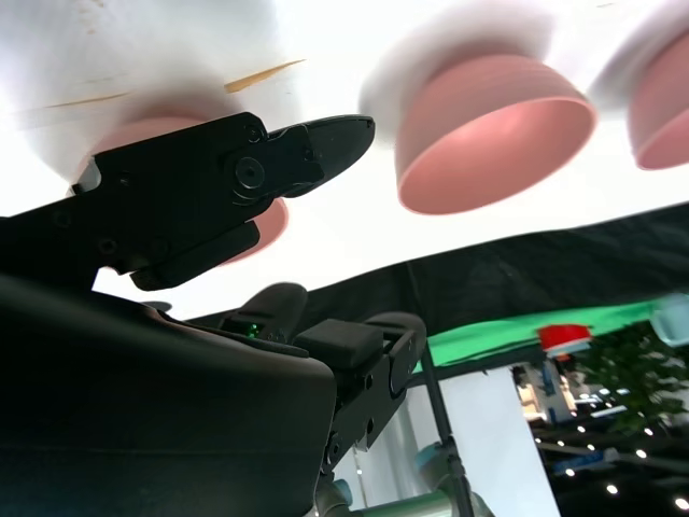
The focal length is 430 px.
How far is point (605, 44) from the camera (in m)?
0.266
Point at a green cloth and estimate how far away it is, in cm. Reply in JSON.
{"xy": [479, 339], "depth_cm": 83.2}
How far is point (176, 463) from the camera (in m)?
0.061
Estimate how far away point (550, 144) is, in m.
0.295
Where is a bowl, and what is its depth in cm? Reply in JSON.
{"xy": [498, 121], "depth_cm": 31.0}
